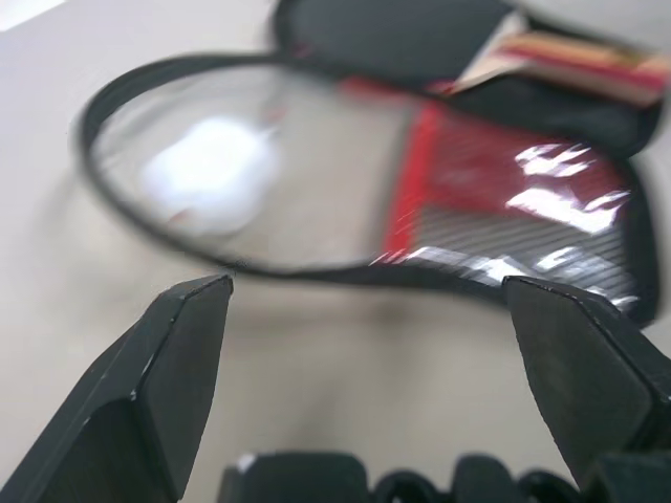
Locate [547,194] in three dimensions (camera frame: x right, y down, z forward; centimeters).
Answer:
(10.5, -3.0, 20.8)

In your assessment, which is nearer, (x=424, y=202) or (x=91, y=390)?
(x=91, y=390)

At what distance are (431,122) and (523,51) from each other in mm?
106

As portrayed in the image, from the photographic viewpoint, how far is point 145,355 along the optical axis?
63 mm

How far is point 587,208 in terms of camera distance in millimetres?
205

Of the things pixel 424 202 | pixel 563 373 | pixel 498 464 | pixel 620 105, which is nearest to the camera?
pixel 498 464

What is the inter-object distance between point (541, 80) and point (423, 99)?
0.09 meters

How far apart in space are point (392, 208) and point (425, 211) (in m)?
0.02

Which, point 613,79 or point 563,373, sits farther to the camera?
point 613,79

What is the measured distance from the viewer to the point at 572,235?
19.7 cm

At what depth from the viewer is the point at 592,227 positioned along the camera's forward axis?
19.9 cm

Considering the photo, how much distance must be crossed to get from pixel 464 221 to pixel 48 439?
17.3 centimetres

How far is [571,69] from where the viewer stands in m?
0.26

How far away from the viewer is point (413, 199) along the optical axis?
19.5 cm

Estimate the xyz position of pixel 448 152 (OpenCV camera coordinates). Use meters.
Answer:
(0.057, -0.052, 0.212)

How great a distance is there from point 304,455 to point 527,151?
21.0cm

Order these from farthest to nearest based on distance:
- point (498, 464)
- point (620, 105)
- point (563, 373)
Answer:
point (620, 105) → point (563, 373) → point (498, 464)

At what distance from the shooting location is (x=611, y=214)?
0.20 meters

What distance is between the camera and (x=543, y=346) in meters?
0.09

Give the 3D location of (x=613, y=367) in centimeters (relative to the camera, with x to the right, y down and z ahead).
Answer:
(4.4, 1.8, 6.6)

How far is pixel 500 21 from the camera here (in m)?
0.30

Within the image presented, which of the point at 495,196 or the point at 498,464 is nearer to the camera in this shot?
the point at 498,464

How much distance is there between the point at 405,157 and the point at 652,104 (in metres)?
0.16
